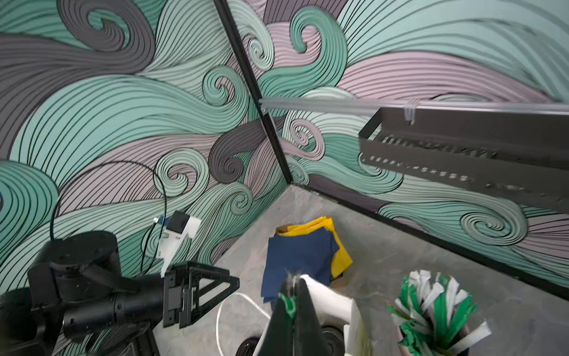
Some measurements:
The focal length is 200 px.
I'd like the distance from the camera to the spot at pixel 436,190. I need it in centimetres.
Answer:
Roughly 53.9 cm.
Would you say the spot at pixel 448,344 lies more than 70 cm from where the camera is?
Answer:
No.
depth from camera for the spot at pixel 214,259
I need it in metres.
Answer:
0.836 m, roughly.
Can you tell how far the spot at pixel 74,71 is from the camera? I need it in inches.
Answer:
17.8 in, roughly.
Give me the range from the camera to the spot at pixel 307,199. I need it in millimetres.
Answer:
875 mm, roughly.
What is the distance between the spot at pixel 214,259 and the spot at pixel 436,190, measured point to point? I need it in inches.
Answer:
Straight line: 32.5 in.
